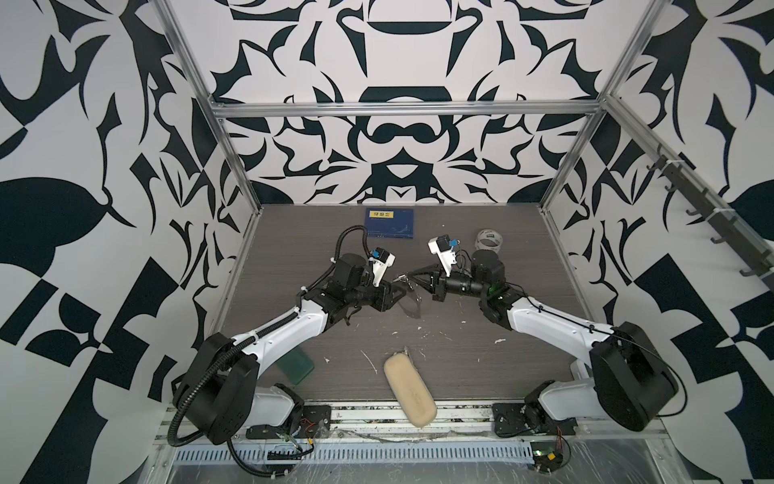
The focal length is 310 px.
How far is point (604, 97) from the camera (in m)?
0.912
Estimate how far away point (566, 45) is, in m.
0.830
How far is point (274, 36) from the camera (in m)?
0.801
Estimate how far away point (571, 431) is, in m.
0.736
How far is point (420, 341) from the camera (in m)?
0.889
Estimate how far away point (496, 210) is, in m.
1.233
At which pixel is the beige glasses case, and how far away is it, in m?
(413, 390), 0.762 m
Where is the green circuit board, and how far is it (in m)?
(544, 454), 0.722 m
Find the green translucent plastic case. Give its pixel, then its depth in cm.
(297, 365), 83.1 cm
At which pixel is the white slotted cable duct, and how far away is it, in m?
(381, 451), 0.717 m
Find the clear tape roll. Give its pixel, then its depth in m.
(485, 239), 1.122 m
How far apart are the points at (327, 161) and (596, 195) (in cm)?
91.4
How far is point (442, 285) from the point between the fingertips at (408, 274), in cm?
10.8
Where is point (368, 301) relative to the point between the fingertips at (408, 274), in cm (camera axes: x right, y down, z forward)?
-9.7, 5.8, -4.3
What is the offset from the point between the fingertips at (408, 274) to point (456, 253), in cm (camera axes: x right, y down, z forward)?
11.0, -5.8, -5.4
